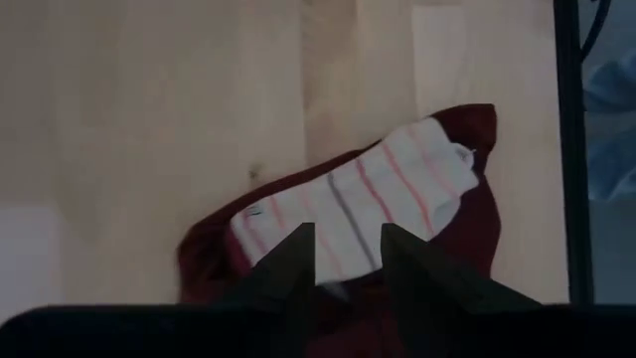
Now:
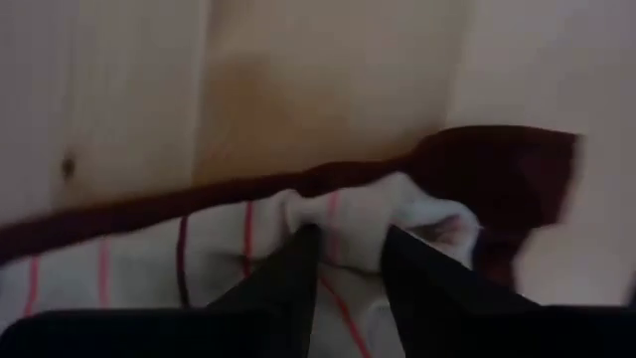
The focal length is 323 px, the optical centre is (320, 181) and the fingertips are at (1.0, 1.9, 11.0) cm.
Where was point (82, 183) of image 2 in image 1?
[259, 181]
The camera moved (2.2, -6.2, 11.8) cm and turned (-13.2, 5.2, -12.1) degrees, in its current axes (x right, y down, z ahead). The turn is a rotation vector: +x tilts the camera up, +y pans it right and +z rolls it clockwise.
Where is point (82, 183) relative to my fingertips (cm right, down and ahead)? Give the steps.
Match in image 1: (259, 181)
Lens distortion: small
Without the rotation = (259, 181) rotated by (13.2, -5.2, 12.1) degrees = (235, 88)
Parallax in x = 235 − 82 = 153 px
Pixels from centre = 235 − 320 = -85 px
Depth = (focal length × move right − pixels from centre × move ahead) ÷ parallax = (323 × 2.2 − (-85) × 11.8) ÷ 153 = (710.6 − (-1003)) ÷ 153 = 1713.6 ÷ 153 = 11.2 cm
Right of the camera = (x − centre x) × depth ÷ focal length = (82 − 320) × 11.2 ÷ 323 = -8.3 cm
Down from the camera = (y − centre y) × depth ÷ focal length = (183 − 181) × 11.2 ÷ 323 = 0.1 cm
From the fingertips = (right, down, depth) − fingertips = (-8.3, 0.1, 11.2) − (1.0, 1.9, 11.0) = (-9.3, -1.8, 0.2) cm
Between the fingers? no
